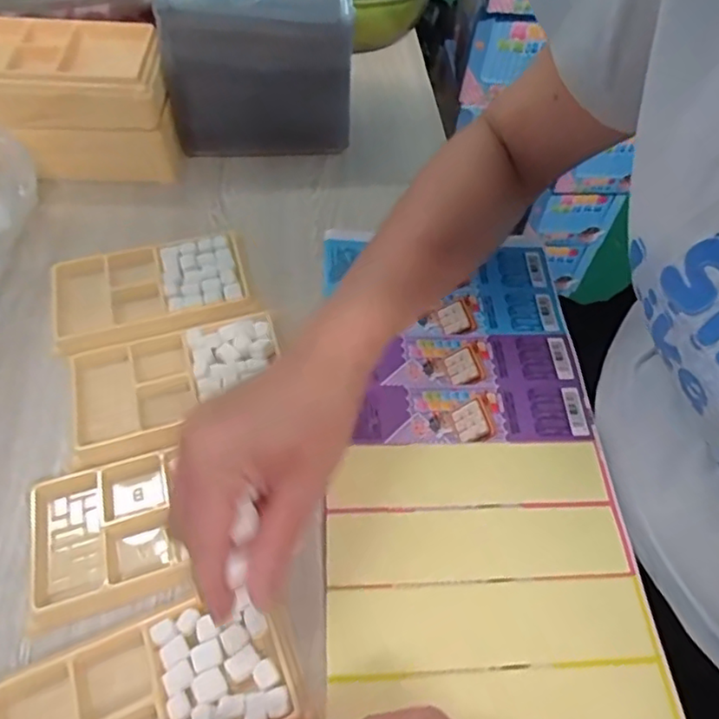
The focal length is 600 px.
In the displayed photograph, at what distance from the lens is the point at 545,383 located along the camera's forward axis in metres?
0.41

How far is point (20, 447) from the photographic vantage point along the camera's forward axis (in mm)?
379

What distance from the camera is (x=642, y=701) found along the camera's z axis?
0.32 metres

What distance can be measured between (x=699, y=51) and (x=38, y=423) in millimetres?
402

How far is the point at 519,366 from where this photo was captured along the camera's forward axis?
41.3 cm

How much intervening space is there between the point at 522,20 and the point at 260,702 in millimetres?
712

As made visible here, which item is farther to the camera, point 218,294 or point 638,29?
point 218,294

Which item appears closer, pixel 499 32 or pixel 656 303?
pixel 656 303

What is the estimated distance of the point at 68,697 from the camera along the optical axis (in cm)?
31.3

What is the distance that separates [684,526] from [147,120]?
1.435 feet

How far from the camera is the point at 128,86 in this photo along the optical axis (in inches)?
16.32

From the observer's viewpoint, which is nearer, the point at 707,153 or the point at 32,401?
the point at 707,153

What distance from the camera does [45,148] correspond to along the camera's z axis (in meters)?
0.46

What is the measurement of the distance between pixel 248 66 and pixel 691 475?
0.40 m

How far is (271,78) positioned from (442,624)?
15.45 inches

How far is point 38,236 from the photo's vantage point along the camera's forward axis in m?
0.47

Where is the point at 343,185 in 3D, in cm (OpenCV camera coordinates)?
(-1.4, -15.1, 50.4)

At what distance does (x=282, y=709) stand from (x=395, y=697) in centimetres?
5.4

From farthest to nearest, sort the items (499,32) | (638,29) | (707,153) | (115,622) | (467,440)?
(499,32) > (467,440) > (115,622) > (638,29) > (707,153)

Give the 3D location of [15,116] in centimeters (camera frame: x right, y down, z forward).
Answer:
(-25.1, -17.9, 43.3)

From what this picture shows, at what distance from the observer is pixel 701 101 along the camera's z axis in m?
0.22

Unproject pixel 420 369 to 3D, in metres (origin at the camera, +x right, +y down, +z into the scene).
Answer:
(0.041, 0.005, 0.408)

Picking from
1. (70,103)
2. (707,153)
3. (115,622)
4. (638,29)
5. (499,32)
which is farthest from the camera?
(499,32)
